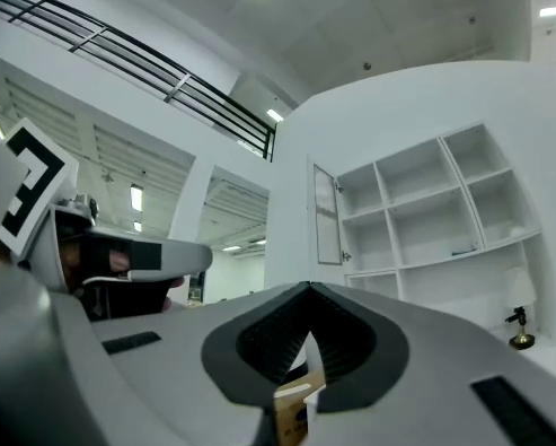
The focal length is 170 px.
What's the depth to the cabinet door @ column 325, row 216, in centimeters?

88.2 cm

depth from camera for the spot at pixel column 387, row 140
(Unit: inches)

43.3 in

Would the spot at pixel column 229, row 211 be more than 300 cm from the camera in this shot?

Yes

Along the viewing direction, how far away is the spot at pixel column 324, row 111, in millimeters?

1829 mm

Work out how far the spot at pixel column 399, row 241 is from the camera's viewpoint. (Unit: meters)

0.877 m

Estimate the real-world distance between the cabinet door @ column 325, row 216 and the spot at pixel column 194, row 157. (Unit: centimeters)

156.6 cm

